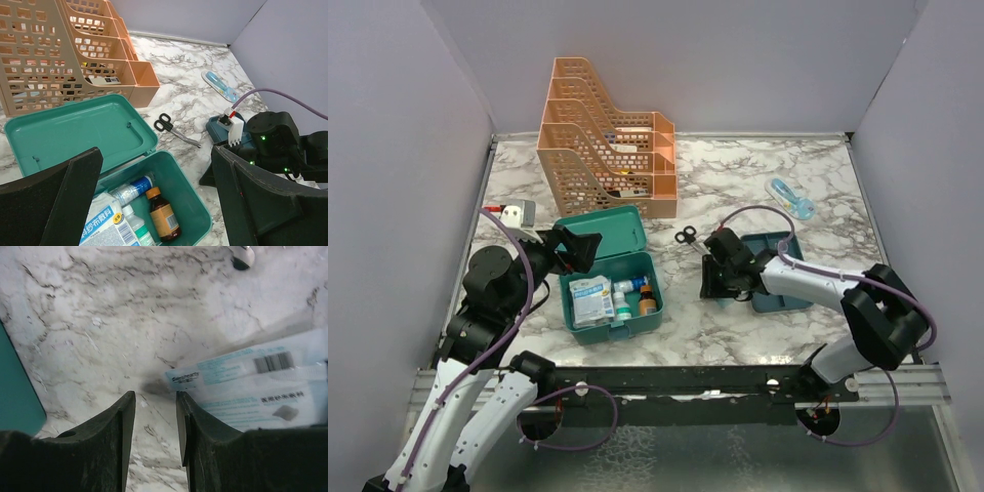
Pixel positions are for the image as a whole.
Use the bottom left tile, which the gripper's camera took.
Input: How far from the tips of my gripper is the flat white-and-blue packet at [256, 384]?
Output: 0.070m
